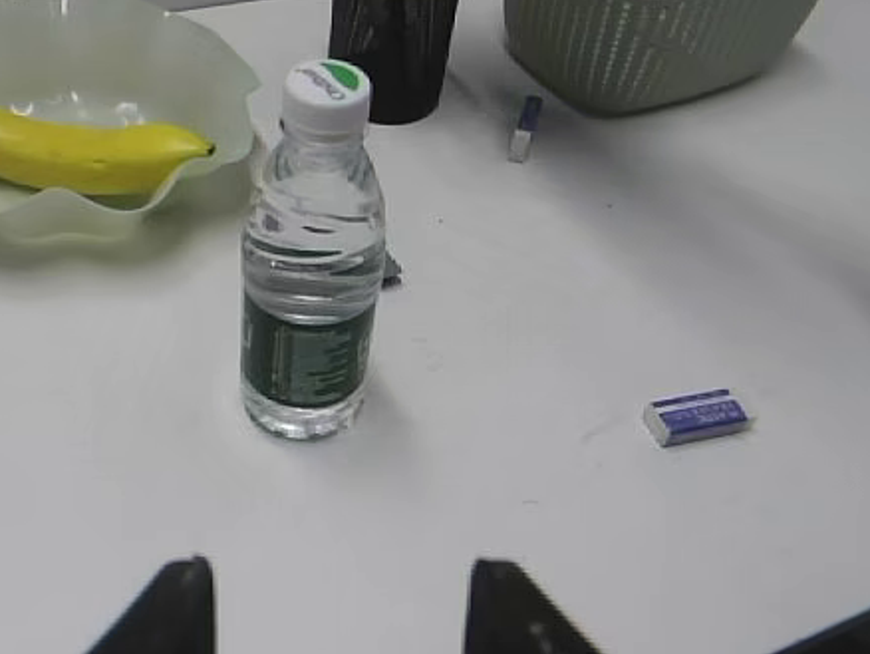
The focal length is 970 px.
**Question:** Not the pixel distance, the real one: how far is the bottle @ (312,243) from the banana @ (34,154) (inches)?
**Answer:** About 9.2 inches apart.

**Question:** Planning a pinch grasp on the bottle: how wide is it (inches)?
**Answer:** Something like 2.2 inches.

**Question:** Between the banana and the bottle, what's closest to the camera?
**Answer:** The bottle is nearer the lens.

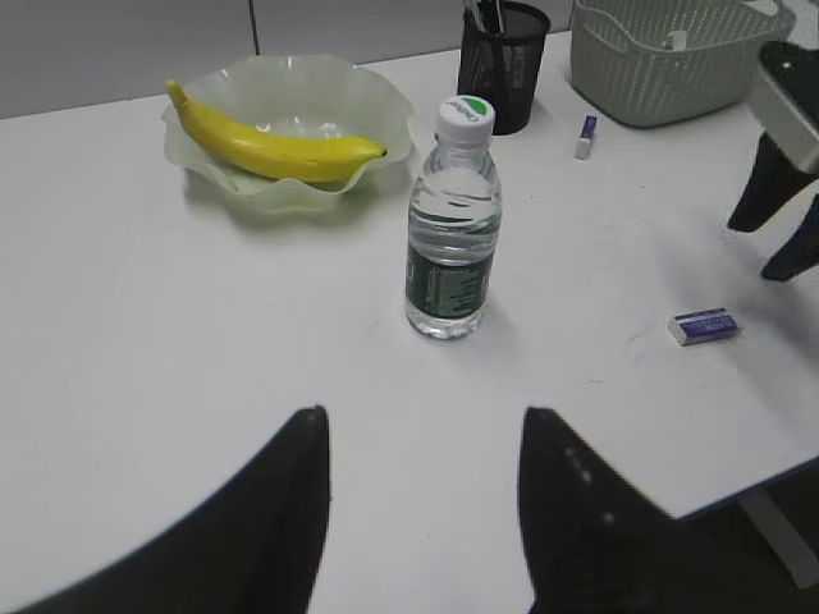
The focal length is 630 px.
**Question:** Not the pixel distance, the real one: how far is the banana @ (274,156) from the basket @ (649,76) (inches)?
**Answer:** About 14.1 inches apart.

**Question:** Between the banana and the bottle, what's closest to the camera?
**Answer:** The bottle is nearer the lens.

